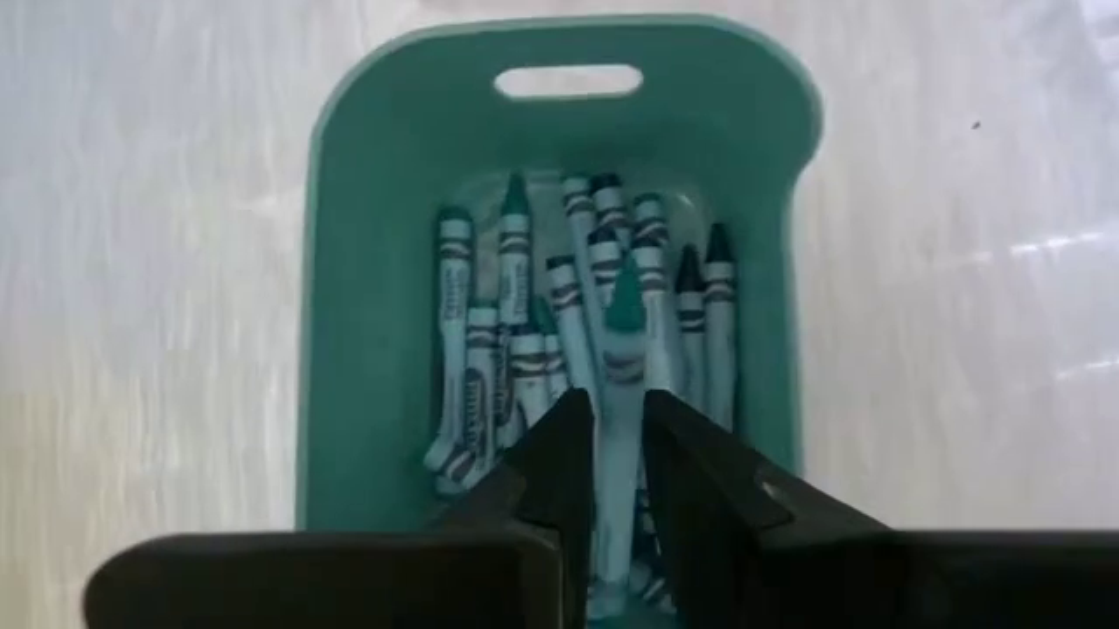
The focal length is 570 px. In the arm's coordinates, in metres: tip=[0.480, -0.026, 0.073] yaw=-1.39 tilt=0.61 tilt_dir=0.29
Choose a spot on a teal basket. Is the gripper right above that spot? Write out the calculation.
Teal basket: at (708, 133)
Spot straight below the gripper: (616, 430)
Gap right in the picture ≈ 0.025 m
Gap up in the picture ≈ 0.071 m
Picture right, in the arm's axes = (cos(yaw), sin(yaw)) = (cos(-1.39), sin(-1.39)) = (0.180, -0.984)
Picture up, in the arm's axes = (-sin(yaw), cos(yaw)) = (0.984, 0.180)
Move = gap right × picture right + gap up × picture up = 0.025 × (0.180, -0.984) + 0.071 × (0.984, 0.180) = (0.074, -0.012) m
New position = tip + move = (0.480, -0.026) + (0.074, -0.012) = (0.554, -0.038) m
Length of the move = √(0.074² + (-0.012)²) = 0.075 m
Lined up (within 0.02 m)? 0.075 ≥ 0.02, so no
